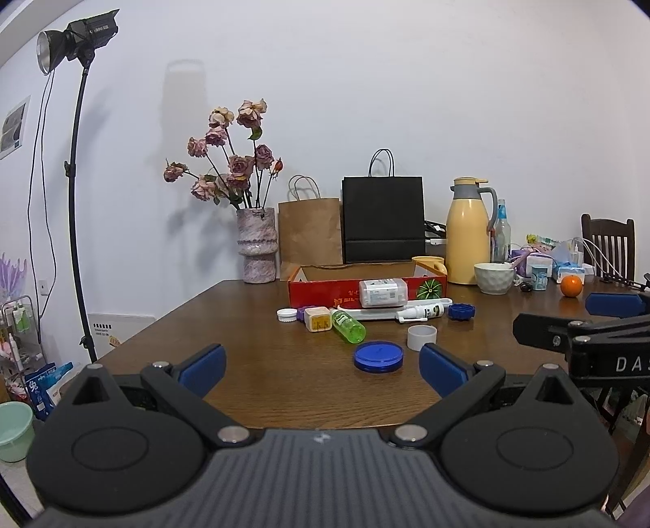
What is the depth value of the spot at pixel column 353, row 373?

36.4 centimeters.

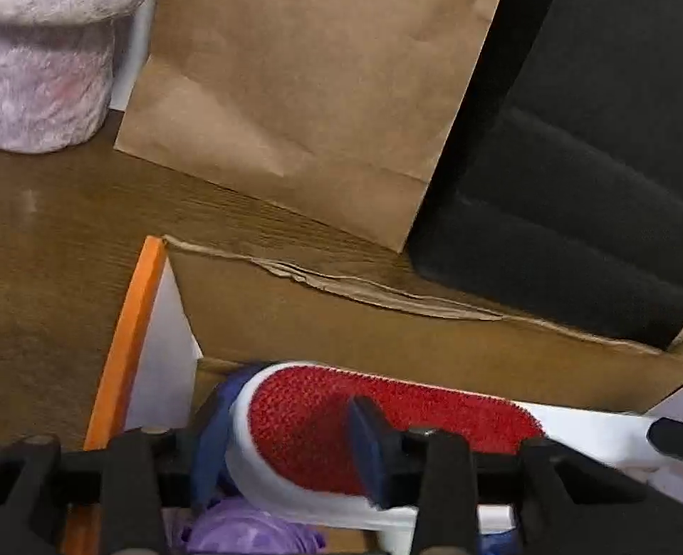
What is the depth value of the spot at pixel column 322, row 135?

31.8 centimeters.

